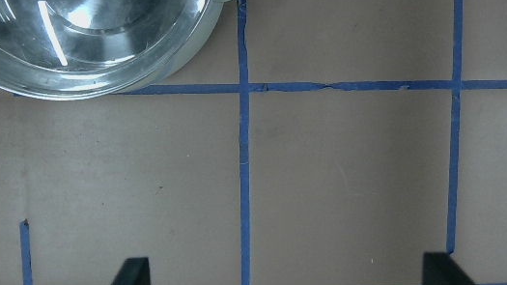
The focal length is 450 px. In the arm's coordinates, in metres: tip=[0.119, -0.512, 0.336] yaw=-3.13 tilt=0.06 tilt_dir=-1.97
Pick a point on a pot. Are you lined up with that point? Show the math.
Pot: pixel (181, 54)
Going straight down, the gripper lands at: (255, 144)
Error right in the picture: about -0.066 m
Error up in the picture: about 0.093 m
Picture right, in the arm's axes = (cos(yaw), sin(yaw)) = (cos(-3.13), sin(-3.13)) = (-1.000, -0.012)
Picture up, in the arm's axes = (-sin(yaw), cos(yaw)) = (0.012, -1.000)
Move = error right * picture right + error up * picture up = -0.066 * (-1.000, -0.012) + 0.093 * (0.012, -1.000) = (0.067, -0.092) m
New position = tip + move = (0.119, -0.512) + (0.067, -0.092) = (0.186, -0.604) m
Distance to move = sqrt(0.067^2 + (-0.092)^2) = 0.114 m
Lined up (within 0.02 m)? 0.114 >= 0.02, so no
